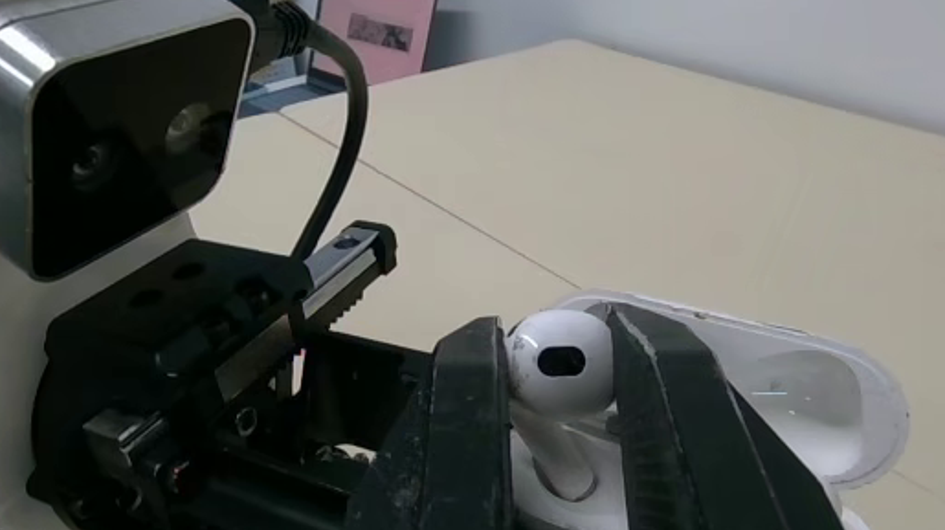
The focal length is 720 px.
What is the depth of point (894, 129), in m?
0.595
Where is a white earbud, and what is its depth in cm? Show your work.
Location: (560, 349)
Endpoints: (559, 310), (559, 496)
Span in pixels = 496 - 310 = 186 px
Actual span ≈ 2.4 cm
Distance from the camera = focal length * actual span / span in pixels = 720 * 2.4 / 186 = 9.3 cm
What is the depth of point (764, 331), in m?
0.096
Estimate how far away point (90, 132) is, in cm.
9.9
